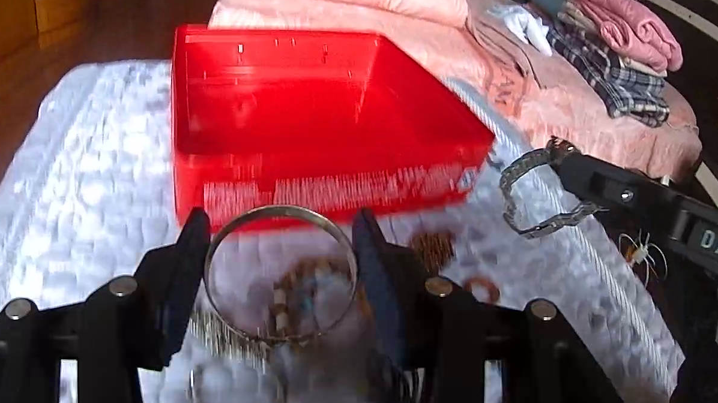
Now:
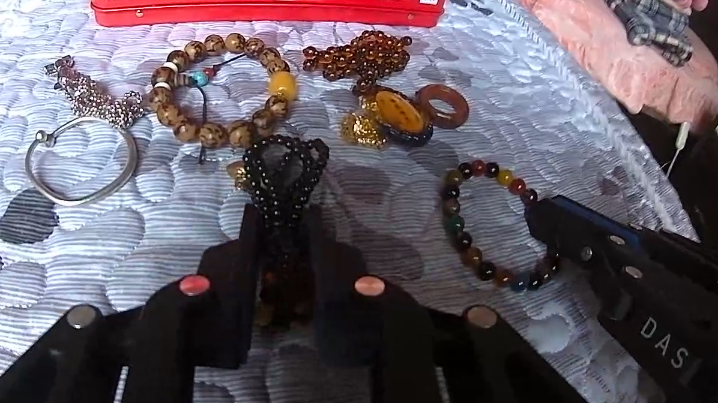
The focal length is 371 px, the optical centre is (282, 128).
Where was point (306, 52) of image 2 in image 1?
hidden
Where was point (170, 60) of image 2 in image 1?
[277, 289]
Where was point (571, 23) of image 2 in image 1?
[555, 109]
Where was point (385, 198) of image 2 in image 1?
hidden
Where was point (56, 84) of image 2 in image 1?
hidden
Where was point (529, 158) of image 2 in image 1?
hidden
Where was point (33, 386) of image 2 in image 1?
on the gripper
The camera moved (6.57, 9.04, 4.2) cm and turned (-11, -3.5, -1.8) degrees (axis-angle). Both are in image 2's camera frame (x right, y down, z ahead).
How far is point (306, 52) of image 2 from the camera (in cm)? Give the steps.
Match in image 1: hidden, so can't triangulate
Depth by eye: about 19.5 cm
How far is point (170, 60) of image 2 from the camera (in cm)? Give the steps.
Match in image 1: (277, 289)
Lens distortion: too large to triangulate
Depth by eye: about 18.0 cm
